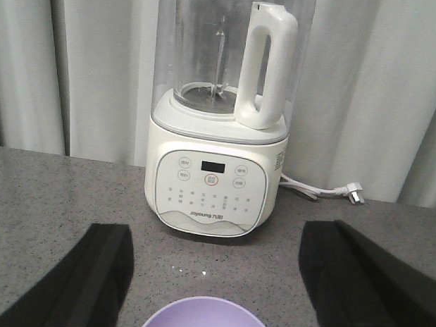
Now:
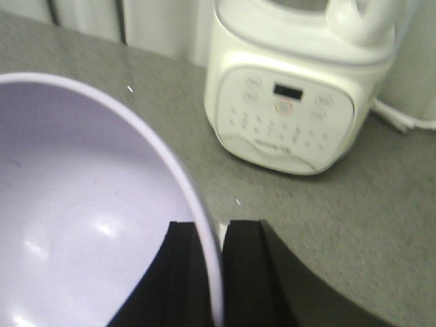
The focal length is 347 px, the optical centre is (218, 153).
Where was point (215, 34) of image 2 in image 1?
[151, 132]
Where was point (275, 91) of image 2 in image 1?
[203, 168]
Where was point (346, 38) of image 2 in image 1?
[250, 126]
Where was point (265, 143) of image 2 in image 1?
[201, 214]
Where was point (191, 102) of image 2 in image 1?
[133, 195]
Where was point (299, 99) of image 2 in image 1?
[222, 171]
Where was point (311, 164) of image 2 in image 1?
[241, 226]
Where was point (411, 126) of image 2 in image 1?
[318, 192]
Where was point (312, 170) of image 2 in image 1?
[243, 231]
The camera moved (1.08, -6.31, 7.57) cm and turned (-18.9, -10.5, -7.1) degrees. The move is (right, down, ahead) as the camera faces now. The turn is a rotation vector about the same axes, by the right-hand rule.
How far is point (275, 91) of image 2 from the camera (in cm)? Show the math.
Same point in image 1: (203, 168)
Lens distortion: small
Without the rotation = (203, 168) rotated by (18.9, 10.5, 7.1) degrees = (274, 52)
Disparity in y = 52 - 91 = -39 px
Pixels from centre = 52 - 153 = -101 px
Depth = (focal length × move down - pixels from centre × move ahead) / disparity = (347 × (-6.31) - (-101) × 7.57) / (-39) = (-2189.57 - (-764.57)) / (-39) = -1425 / (-39) = 36.5 cm
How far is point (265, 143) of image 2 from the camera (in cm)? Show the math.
Same point in image 1: (201, 214)
Lens distortion: small
Without the rotation = (201, 214) rotated by (18.9, 10.5, 7.1) degrees = (265, 100)
Disparity in y = 100 - 143 = -43 px
Pixels from centre = 100 - 153 = -53 px
Depth = (focal length × move down - pixels from centre × move ahead) / disparity = (347 × (-6.31) - (-53) × 7.57) / (-43) = (-2189.57 - (-401.21)) / (-43) = -1788.36 / (-43) = 41.6 cm
